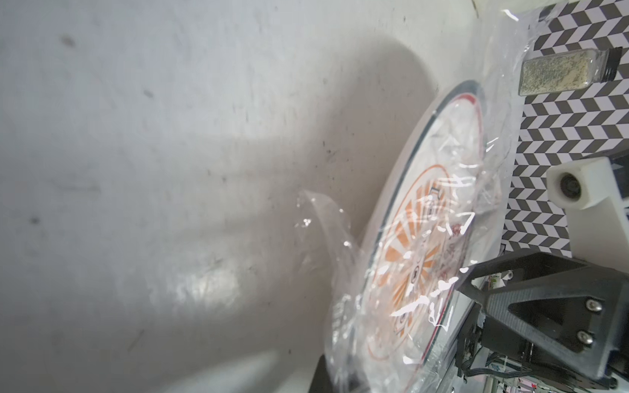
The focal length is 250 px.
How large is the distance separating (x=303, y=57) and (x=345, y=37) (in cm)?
2.2

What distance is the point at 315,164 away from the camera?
0.279ft

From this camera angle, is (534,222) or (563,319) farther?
(534,222)

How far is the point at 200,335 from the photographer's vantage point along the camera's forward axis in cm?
6.8

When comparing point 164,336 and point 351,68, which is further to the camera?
point 351,68

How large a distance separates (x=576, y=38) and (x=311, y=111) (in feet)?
2.328

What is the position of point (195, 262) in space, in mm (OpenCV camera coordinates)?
(-29, 15, 62)

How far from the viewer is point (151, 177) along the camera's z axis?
0.052 metres

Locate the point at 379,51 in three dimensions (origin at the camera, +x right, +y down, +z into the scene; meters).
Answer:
(0.026, -0.055, 0.105)

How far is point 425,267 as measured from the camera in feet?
0.474

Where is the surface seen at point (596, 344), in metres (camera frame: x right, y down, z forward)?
(0.179, 0.088, 0.158)

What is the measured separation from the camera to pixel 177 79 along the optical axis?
0.173 feet

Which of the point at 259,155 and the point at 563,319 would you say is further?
the point at 563,319

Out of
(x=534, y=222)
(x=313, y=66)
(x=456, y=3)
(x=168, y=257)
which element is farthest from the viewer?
(x=534, y=222)

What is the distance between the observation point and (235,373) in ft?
0.264

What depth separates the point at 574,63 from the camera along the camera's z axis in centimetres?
39.2

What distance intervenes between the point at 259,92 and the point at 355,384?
80 millimetres

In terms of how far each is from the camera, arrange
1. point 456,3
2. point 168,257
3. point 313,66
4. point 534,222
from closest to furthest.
point 168,257 → point 313,66 → point 456,3 → point 534,222

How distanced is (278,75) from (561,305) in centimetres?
23.1

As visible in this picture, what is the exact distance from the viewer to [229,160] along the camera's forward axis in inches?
2.49

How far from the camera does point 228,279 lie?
2.76 inches

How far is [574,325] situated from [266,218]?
219 mm

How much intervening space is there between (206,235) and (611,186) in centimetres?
25.0
